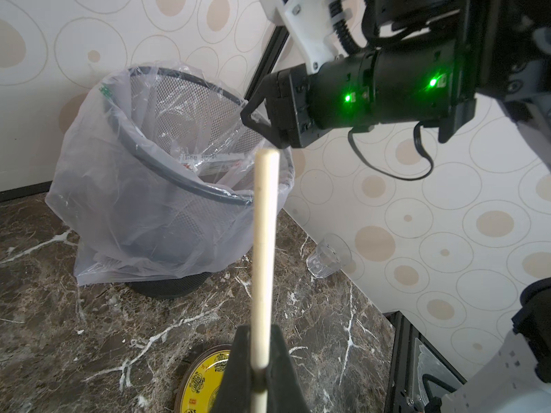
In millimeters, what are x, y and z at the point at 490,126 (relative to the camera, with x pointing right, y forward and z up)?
(424, 494, 149)

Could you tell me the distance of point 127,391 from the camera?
0.288 m

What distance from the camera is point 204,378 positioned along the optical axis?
13.39 inches

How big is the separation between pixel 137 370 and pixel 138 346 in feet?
0.093

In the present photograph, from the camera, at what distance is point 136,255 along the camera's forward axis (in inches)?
9.46

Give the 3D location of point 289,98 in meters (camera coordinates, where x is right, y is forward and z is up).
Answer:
(0.011, 0.205, 0.089)

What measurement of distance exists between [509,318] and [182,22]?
3.033 ft

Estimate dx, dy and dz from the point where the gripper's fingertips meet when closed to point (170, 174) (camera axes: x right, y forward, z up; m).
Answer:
(-0.083, 0.098, 0.076)

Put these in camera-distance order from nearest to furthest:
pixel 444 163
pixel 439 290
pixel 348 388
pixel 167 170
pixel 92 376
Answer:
pixel 167 170, pixel 92 376, pixel 348 388, pixel 444 163, pixel 439 290

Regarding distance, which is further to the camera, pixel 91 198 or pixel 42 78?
pixel 42 78

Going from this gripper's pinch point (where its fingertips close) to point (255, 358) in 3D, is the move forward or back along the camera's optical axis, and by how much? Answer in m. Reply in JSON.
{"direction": "back", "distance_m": 0.026}

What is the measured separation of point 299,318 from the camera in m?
0.505

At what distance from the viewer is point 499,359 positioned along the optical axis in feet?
1.007

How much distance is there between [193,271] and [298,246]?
1.282ft

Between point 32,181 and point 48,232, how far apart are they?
121 millimetres

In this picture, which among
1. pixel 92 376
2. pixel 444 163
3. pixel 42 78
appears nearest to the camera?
pixel 92 376

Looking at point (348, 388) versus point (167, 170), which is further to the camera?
point (348, 388)

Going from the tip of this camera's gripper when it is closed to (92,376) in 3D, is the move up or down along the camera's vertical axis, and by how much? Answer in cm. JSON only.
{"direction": "down", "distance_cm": 15.4}

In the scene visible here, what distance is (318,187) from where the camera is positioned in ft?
2.366

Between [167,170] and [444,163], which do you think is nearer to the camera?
[167,170]

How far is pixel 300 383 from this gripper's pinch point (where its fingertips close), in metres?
0.412

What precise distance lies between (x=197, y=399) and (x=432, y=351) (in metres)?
0.654

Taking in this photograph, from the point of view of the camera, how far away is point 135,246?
0.765 ft

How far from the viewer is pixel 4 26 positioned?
254 millimetres

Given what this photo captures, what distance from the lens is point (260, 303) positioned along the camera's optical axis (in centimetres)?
6.1

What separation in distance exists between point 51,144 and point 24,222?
135mm

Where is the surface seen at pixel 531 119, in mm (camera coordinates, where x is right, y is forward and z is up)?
(158, 156, 50)
